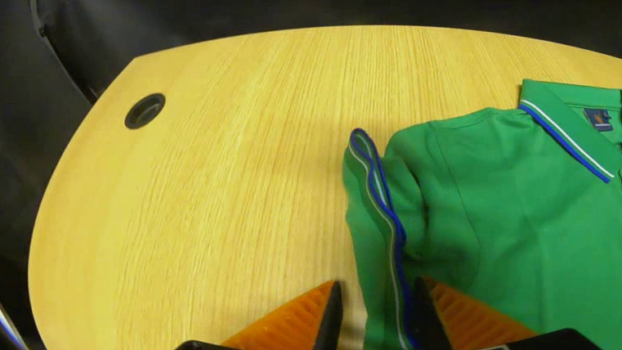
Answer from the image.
### Depth to point x=415, y=83, please. Round it. Don't use digits.
nineteen centimetres

### Report the point-to-point distance between the pale wooden table at x=215, y=183 and point x=322, y=6. Round it. Don't use digits.
twenty-two centimetres

### Can you tell how far the pale wooden table at x=215, y=183 is from the camera? Round it. Don't use digits.
eighteen centimetres

### Between point x=479, y=93 and point x=308, y=86, what's the distance? Round it. Don't use digits.
fourteen centimetres

### Depth estimate for point x=322, y=6, please. Round it. Don't use digits.
twenty-two centimetres

### How far away from the viewer does point x=205, y=256 sit? Round it. Don't use digits.
sixteen centimetres

### distance from camera to point x=308, y=86? Round it. Don't use digits.
twenty-one centimetres

### Looking at this photo, what's the depth of point x=275, y=195? Round it. Don't use digits.
seventeen centimetres

